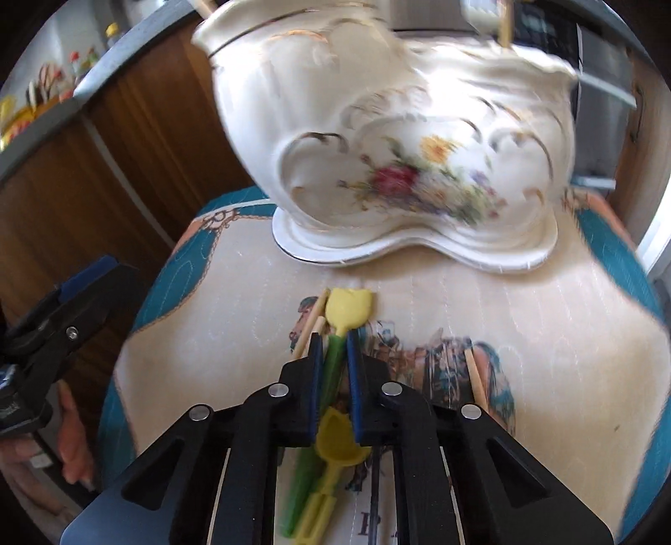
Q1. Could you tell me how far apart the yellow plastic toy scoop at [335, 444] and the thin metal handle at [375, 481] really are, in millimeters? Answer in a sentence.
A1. The thin metal handle at [375, 481] lies at a distance from the yellow plastic toy scoop at [335, 444] of about 25mm.

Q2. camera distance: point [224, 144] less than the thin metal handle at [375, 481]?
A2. nope

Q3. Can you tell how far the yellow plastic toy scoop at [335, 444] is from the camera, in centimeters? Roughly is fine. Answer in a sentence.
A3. Relative to the camera, the yellow plastic toy scoop at [335, 444] sits at a depth of 9cm.

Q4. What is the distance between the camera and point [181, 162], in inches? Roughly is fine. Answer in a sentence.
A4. The camera is separated from point [181, 162] by 14in.

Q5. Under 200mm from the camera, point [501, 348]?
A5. yep

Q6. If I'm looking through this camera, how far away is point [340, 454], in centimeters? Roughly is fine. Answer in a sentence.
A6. From where the picture was taken, point [340, 454] is about 9cm away.

